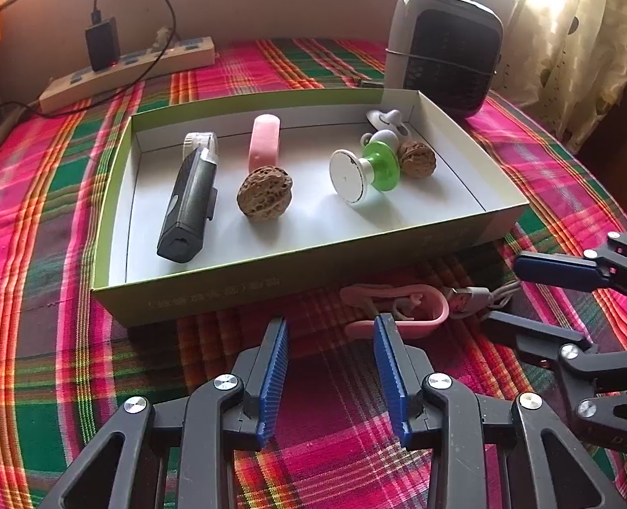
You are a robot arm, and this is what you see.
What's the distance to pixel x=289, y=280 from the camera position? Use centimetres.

14 cm

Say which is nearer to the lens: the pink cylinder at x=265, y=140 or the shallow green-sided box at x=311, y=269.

the shallow green-sided box

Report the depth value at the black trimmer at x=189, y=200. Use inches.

6 in

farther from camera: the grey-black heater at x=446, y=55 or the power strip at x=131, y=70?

the power strip

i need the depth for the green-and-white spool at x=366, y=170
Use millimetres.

171 mm

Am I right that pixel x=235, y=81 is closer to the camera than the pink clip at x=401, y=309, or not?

nope

